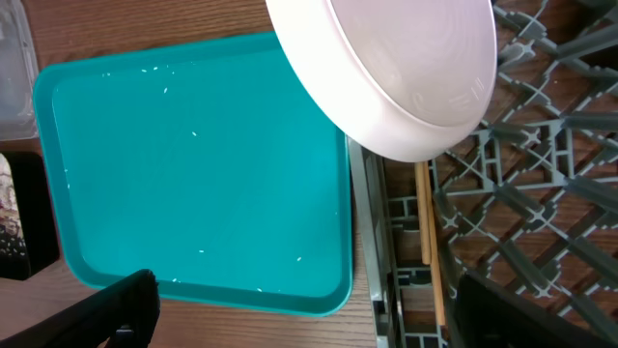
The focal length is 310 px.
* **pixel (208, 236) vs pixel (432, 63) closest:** Pixel (432, 63)
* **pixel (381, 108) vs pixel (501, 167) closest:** Pixel (381, 108)
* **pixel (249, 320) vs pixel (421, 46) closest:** Pixel (421, 46)
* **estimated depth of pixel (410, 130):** 154 mm
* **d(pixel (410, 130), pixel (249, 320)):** 336 mm
